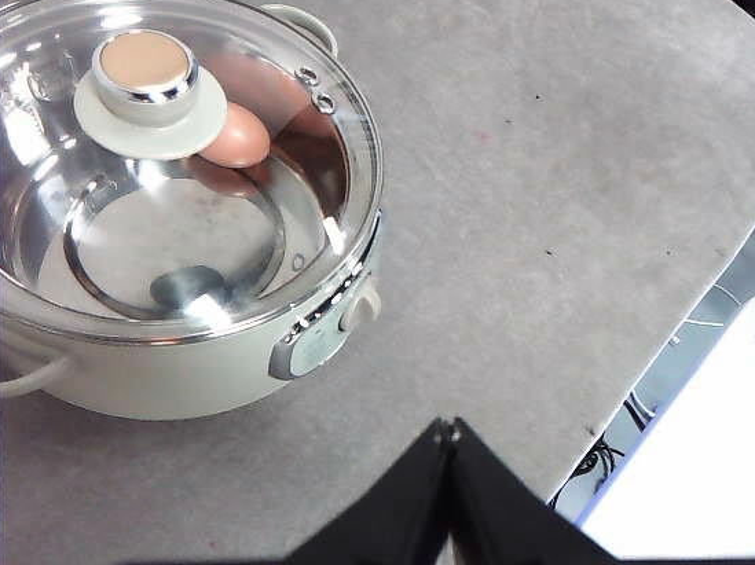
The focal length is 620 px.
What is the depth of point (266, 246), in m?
0.450
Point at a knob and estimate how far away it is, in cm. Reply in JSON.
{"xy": [150, 85], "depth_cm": 28.9}
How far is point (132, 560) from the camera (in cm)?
36.9
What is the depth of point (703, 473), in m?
0.503
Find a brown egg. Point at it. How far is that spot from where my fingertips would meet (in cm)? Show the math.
Where the fingertips would meet: at (447, 439), depth ≈ 13.3 cm
Brown egg: at (238, 135), depth ≈ 42.0 cm
Forward = object depth - fingertip depth = 42.0 - 13.3 = 28.7 cm
Right of the fingertips ≈ -14.0 cm
Down from the fingertips ≈ -14.6 cm
Total distance = sqrt(forward^2 + right^2 + down^2) = sqrt(28.7^2 + (-14.0)^2 + (-14.6)^2) = 35.1 cm
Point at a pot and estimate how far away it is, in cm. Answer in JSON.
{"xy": [191, 374], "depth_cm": 32.6}
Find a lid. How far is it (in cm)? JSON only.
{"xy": [205, 245], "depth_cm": 44.0}
